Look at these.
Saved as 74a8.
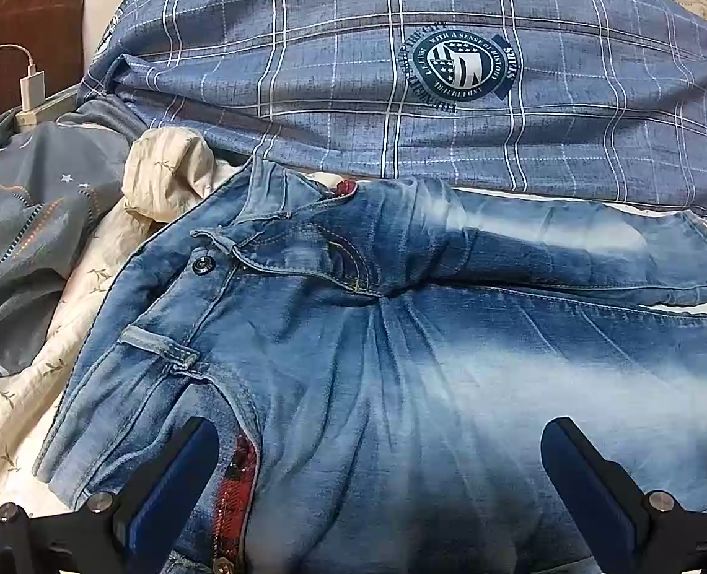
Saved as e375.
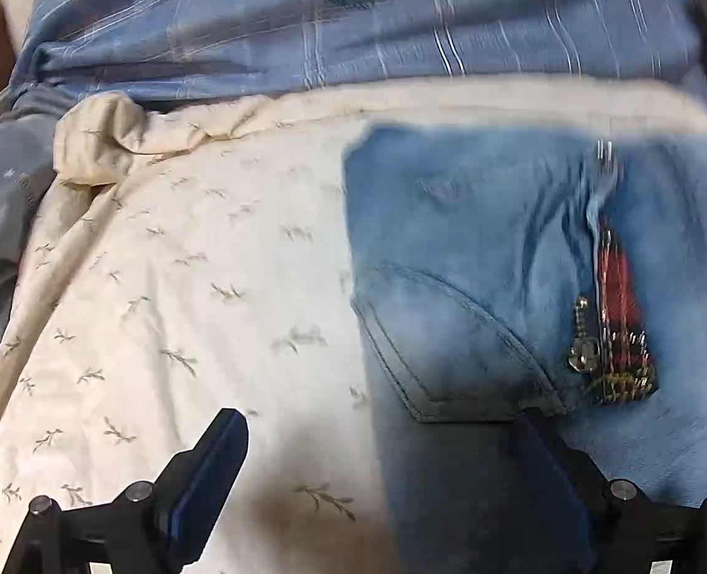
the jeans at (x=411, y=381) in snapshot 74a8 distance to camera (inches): 7.6
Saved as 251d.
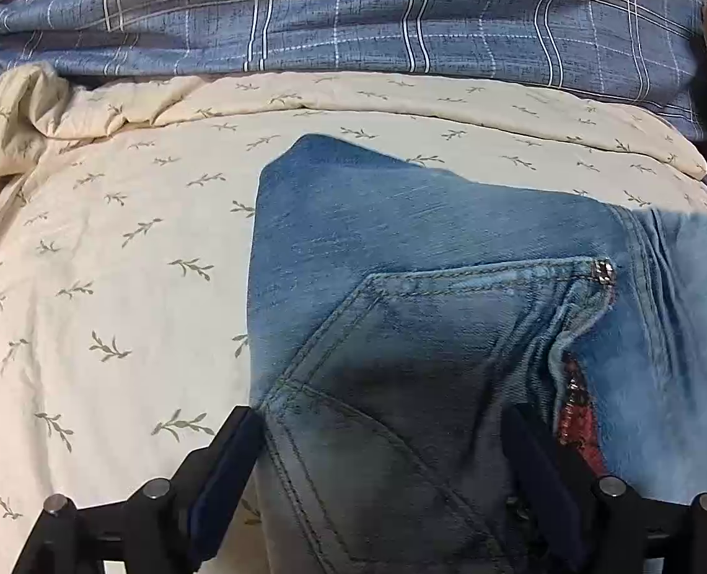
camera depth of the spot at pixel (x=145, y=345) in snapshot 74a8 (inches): 7.0
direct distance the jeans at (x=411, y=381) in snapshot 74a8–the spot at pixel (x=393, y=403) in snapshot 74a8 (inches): 0.7
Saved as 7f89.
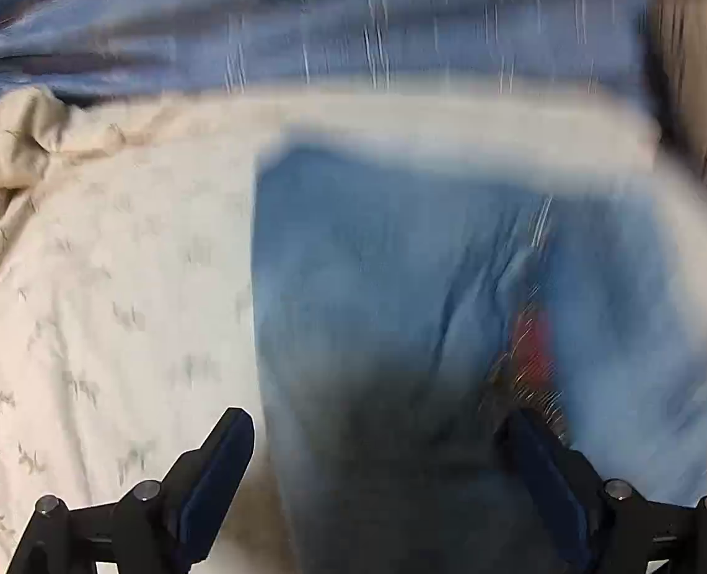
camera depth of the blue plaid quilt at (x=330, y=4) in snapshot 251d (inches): 11.6
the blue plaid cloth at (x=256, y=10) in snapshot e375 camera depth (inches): 13.0
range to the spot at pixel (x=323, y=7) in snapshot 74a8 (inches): 15.8
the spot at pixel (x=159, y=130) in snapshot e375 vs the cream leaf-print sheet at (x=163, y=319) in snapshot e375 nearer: cream leaf-print sheet at (x=163, y=319) in snapshot e375
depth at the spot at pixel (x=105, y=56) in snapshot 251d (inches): 10.8
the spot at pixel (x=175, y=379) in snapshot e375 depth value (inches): 6.8
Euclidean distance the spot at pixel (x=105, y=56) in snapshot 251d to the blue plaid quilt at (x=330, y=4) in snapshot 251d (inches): 9.2
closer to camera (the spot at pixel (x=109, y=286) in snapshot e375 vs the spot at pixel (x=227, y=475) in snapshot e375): spot at pixel (x=227, y=475) in snapshot e375
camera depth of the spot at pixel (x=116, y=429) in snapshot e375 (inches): 6.2
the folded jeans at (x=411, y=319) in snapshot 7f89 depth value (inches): 5.7
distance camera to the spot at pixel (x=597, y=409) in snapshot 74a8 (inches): 6.9
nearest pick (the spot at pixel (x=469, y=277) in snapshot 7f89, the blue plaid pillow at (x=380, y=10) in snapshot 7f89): spot at pixel (x=469, y=277) in snapshot 7f89
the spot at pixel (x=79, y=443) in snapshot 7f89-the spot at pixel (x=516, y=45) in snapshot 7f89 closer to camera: spot at pixel (x=79, y=443) in snapshot 7f89
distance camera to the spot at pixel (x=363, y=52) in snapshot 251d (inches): 12.2
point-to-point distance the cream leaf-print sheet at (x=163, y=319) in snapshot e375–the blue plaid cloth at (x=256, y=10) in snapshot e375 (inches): 13.9
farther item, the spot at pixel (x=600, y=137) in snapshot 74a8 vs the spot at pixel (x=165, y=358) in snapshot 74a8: spot at pixel (x=600, y=137) in snapshot 74a8
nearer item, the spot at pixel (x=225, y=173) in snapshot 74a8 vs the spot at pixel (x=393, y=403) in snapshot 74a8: spot at pixel (x=393, y=403) in snapshot 74a8
